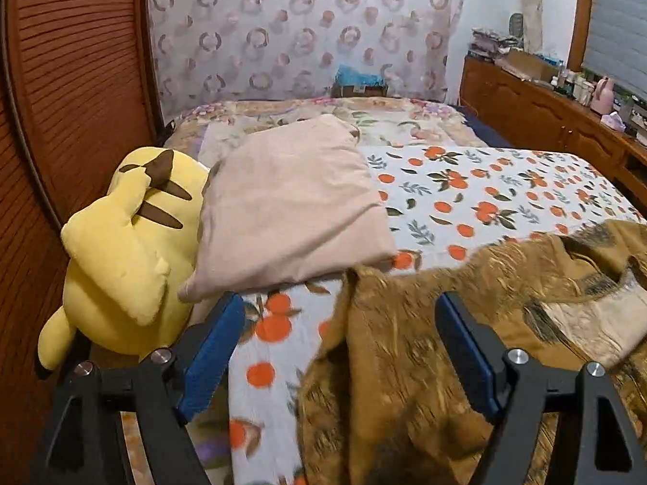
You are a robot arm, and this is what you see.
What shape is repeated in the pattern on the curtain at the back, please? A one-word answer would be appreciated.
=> Circles
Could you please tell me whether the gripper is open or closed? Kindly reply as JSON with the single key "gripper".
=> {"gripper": "open"}
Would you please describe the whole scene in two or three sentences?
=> This is a bedroom with a bed covered in printed sheets, with a folded light pink-beige cloth item and a golden-brown patterned fabric lying on it. A yellow plush toy sits on the left beside a reddish-brown wooden panel, and a wooden cabinet with assorted items on top runs along the right. Two dark gripper jaws with blue inner pads reach in from the bottom of the view.
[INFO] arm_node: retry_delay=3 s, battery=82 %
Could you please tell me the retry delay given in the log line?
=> 3 s
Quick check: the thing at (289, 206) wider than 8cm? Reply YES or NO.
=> YES
